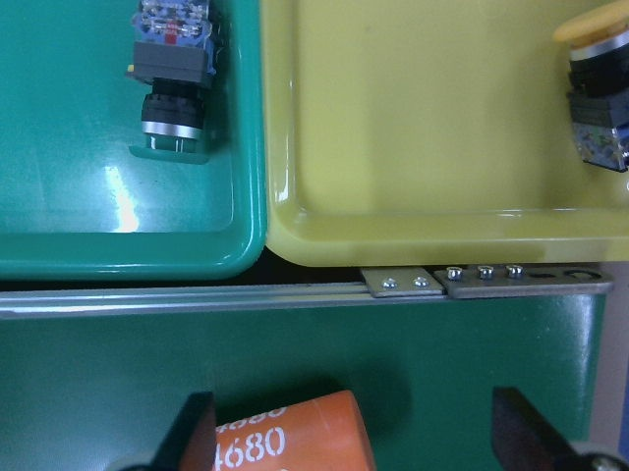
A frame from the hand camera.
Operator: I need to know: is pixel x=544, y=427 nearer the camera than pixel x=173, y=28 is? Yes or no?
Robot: yes
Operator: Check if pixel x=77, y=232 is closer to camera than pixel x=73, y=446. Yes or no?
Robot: no
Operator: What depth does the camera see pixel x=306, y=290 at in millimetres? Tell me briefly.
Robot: Approximately 217 mm.
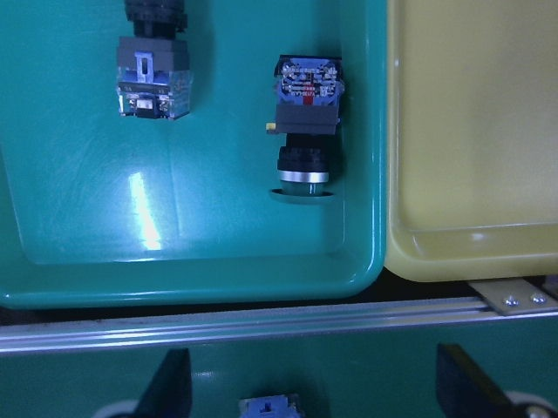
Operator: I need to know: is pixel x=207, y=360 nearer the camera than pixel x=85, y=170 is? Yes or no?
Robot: yes
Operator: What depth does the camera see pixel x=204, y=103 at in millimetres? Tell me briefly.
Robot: Approximately 240 mm.
